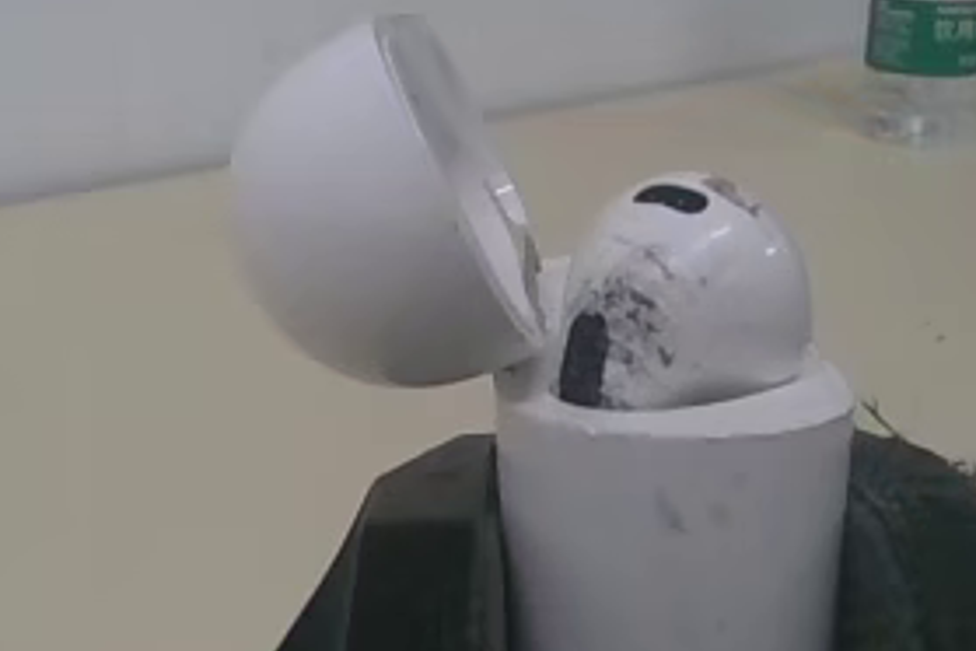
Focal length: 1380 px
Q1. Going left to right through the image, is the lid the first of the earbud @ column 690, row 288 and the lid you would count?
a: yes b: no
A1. a

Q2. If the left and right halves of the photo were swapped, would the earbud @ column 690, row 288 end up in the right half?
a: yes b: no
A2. b

